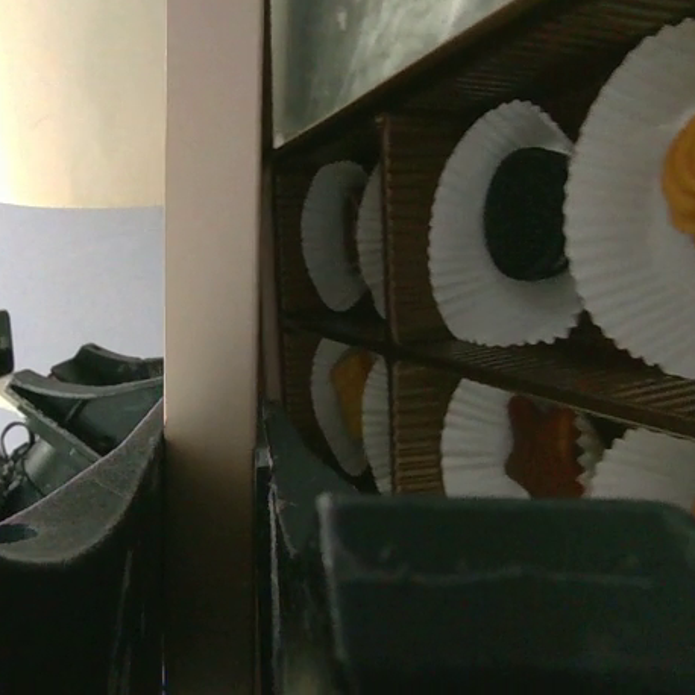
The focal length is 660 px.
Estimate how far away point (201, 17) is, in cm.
10.4
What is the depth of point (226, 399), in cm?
11.1
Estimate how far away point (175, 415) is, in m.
0.112
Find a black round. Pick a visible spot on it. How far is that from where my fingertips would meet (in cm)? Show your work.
Where the fingertips would meet: pixel (227, 410), depth ≈ 14.9 cm
Black round: pixel (524, 240), depth ≈ 23.4 cm
Ahead = object depth - fingertip depth = 23.4 - 14.9 = 8.5 cm
Right of the fingertips ≈ 10.2 cm
Down from the fingertips ≈ -5.0 cm
Straight-line distance = sqrt(ahead^2 + right^2 + down^2) = sqrt(8.5^2 + 10.2^2 + (-5.0)^2) = 14.2 cm
